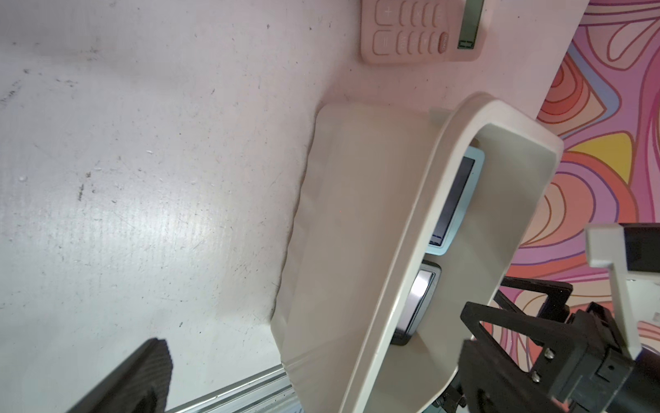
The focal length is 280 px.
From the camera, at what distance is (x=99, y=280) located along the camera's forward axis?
0.628 feet

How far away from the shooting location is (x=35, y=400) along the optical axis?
19.7cm

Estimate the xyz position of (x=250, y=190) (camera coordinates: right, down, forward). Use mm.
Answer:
(-67, -13, 236)

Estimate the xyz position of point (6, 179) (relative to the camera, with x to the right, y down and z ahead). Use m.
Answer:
(-0.170, -0.013, 0.145)

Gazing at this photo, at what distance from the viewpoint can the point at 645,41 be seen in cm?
52.5

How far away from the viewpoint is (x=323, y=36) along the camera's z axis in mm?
221

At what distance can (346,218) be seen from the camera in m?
0.20

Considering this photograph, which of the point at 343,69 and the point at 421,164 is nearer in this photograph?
the point at 421,164

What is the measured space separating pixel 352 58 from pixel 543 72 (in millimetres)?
486

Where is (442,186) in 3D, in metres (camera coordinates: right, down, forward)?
(0.055, -0.009, 0.135)

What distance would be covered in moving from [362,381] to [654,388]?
22.4 centimetres

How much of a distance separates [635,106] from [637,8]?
7.14 inches

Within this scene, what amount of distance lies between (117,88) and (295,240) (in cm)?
16.8

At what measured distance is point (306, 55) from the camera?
21.9 cm

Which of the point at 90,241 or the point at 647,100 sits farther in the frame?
the point at 647,100

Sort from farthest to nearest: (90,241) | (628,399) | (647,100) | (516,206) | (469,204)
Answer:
(647,100) > (469,204) > (516,206) > (628,399) > (90,241)

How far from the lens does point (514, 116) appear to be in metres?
0.15

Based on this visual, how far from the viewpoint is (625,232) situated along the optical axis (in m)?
0.22

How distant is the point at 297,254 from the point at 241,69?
6.02 inches

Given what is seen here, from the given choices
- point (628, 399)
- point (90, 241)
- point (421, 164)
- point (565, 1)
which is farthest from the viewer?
point (565, 1)

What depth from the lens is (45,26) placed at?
131 millimetres

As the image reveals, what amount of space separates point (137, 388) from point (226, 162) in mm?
160

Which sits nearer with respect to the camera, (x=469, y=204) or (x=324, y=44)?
(x=324, y=44)
